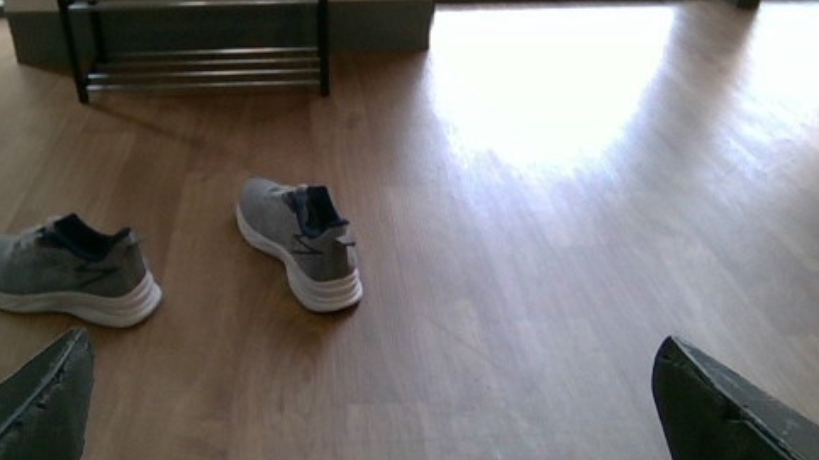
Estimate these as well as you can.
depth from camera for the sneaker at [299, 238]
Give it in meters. The range from the camera to the sneaker at [299, 238] is 0.796 m.
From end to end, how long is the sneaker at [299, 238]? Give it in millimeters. In real life, the sneaker at [299, 238] is about 199 mm long.
